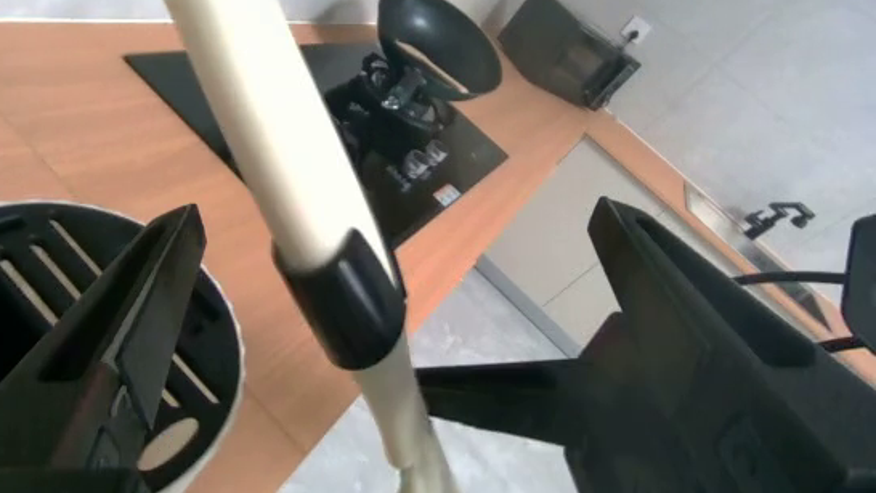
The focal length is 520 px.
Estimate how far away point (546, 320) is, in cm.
205.5
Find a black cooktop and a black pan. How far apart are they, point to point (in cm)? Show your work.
Black cooktop: pixel (406, 198), depth ~ 78.2 cm
Black pan: pixel (421, 21), depth ~ 103.7 cm
Difference across the image ~ 37.7 cm
Depth difference = 103.7 - 78.2 = 25.5 cm
Distance = sqrt(difference across the image**2 + depth difference**2) = sqrt(37.7**2 + 25.5**2) = 45.5 cm
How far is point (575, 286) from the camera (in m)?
1.93
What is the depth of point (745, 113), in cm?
176.7
